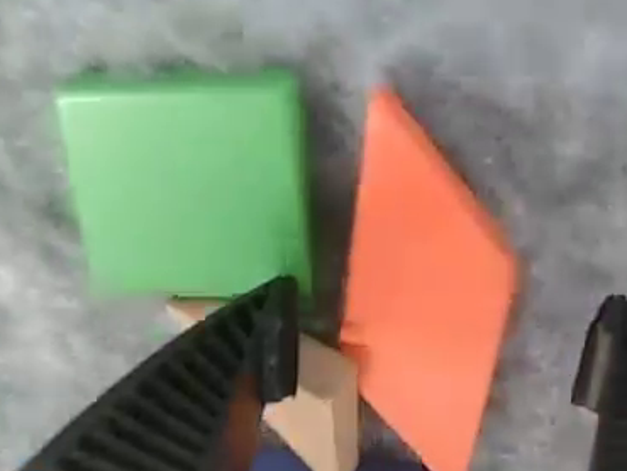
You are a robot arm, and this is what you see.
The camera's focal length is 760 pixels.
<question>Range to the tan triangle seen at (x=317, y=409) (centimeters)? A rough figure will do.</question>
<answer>It's roughly 13 centimeters from the lens.</answer>
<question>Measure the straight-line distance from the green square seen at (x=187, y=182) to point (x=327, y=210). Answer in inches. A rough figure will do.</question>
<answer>I'd say 1 inch.</answer>
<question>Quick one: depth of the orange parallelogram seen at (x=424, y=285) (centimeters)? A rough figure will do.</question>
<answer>That's 12 centimeters.</answer>
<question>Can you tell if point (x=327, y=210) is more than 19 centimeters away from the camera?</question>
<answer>no</answer>
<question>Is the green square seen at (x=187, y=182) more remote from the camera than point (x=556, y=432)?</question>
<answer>no</answer>
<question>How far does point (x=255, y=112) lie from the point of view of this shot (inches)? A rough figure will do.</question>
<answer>That's 4 inches.</answer>
